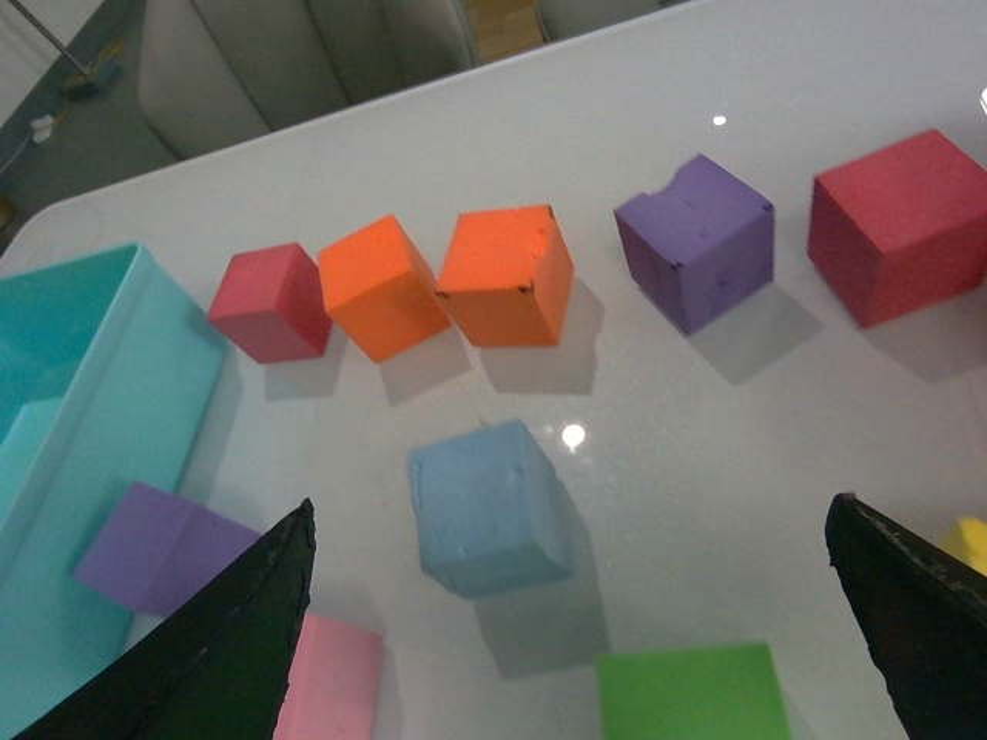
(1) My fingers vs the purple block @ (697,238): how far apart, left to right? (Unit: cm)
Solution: right: 9.5cm
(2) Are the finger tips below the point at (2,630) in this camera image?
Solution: no
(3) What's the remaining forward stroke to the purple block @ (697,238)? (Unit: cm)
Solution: around 23.0cm
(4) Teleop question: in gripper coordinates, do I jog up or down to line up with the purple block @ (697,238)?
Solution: down
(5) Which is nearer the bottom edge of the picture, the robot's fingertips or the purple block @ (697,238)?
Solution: the robot's fingertips
